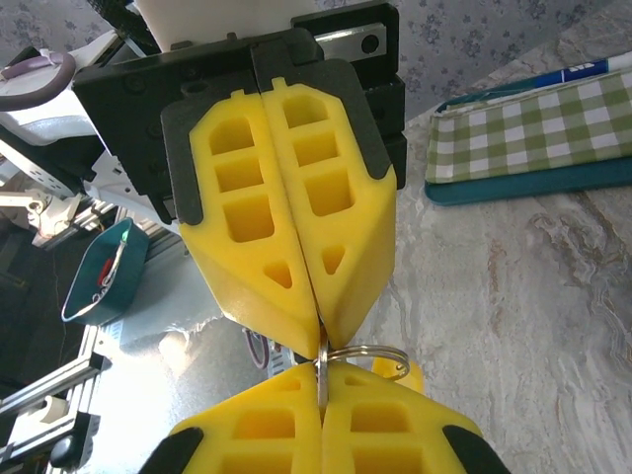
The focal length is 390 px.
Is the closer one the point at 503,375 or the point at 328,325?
the point at 328,325

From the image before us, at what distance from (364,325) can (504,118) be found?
36.7 centimetres

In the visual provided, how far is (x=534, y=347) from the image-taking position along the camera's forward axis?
39.0cm

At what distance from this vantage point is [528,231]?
46.1 cm

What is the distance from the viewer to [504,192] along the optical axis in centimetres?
50.0

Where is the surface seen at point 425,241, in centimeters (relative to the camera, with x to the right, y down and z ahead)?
(14.8, 0.5, 52.9)

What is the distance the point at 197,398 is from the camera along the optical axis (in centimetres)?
57.8

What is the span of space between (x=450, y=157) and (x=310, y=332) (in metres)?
0.555

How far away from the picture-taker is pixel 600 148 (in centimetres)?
46.2

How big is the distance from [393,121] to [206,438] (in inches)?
4.77

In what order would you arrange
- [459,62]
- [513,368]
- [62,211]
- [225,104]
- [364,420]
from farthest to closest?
[62,211], [459,62], [513,368], [225,104], [364,420]

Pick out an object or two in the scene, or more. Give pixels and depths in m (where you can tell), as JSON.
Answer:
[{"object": "keys", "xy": [321, 368], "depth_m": 0.077}, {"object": "ring", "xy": [364, 354]}]

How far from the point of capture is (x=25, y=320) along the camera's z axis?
282.3 centimetres

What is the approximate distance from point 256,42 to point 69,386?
871 millimetres

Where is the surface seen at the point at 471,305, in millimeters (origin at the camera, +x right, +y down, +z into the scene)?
(179, 79, 447)

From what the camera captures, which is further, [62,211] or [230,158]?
[62,211]

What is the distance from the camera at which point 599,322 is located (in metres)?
0.373

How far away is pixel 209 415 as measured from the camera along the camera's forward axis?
0.068 meters
